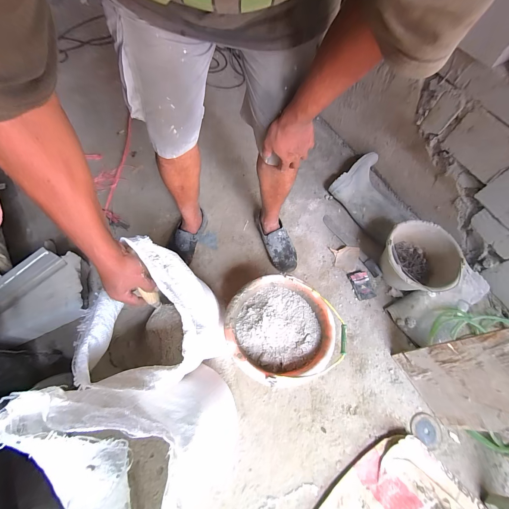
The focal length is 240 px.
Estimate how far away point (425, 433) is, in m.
0.71
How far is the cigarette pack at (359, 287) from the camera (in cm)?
89.4
